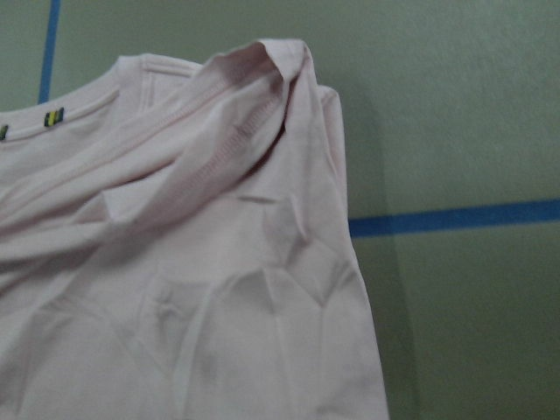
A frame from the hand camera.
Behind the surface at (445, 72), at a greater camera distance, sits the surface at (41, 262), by 2 inches.
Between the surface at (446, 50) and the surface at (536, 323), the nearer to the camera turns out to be the surface at (536, 323).
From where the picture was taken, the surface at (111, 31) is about 11 inches away.
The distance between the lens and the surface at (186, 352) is 8 inches.
